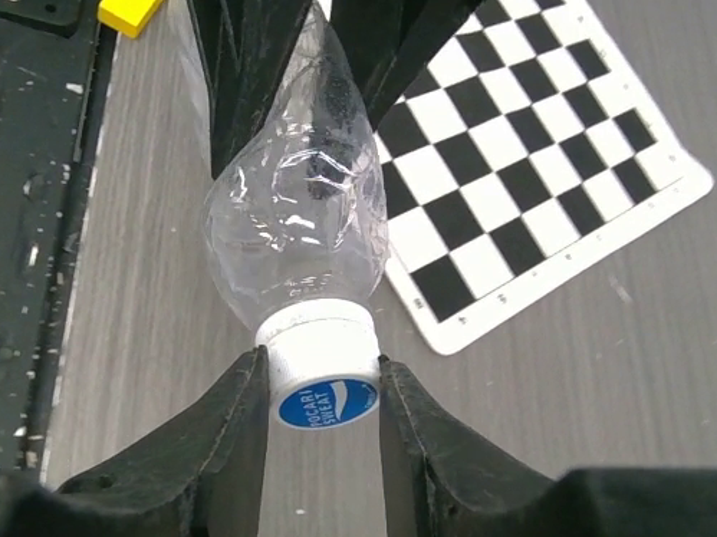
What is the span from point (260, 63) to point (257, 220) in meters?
0.044

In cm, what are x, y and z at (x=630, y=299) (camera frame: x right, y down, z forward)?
(20.2, 2.4, 47.0)

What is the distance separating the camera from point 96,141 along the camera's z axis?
0.351 meters

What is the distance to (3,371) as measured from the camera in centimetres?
28.8

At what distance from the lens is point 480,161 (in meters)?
0.458

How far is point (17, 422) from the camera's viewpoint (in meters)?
0.283

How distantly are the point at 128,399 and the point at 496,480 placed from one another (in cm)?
26.9

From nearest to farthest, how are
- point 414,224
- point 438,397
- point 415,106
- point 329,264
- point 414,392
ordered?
point 414,392 < point 329,264 < point 438,397 < point 414,224 < point 415,106

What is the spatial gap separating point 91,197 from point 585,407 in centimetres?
33.6

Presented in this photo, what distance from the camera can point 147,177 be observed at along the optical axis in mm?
354

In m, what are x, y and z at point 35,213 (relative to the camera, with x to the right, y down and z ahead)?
(-0.170, -0.029, 0.321)

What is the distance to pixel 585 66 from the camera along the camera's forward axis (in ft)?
1.795

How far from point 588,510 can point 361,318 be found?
0.120m

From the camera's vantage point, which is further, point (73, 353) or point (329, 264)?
point (73, 353)

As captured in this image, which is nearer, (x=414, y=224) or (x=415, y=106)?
(x=414, y=224)

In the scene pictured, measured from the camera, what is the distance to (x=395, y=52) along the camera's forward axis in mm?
183

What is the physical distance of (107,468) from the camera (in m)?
0.080

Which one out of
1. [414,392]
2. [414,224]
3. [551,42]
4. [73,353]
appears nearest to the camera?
[414,392]

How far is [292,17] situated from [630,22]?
539mm

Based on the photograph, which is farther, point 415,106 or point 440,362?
point 415,106

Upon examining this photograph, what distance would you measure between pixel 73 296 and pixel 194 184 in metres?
0.095

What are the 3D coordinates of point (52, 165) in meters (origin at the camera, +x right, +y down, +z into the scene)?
(-0.167, -0.056, 0.334)

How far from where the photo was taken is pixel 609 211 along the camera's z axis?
493 millimetres
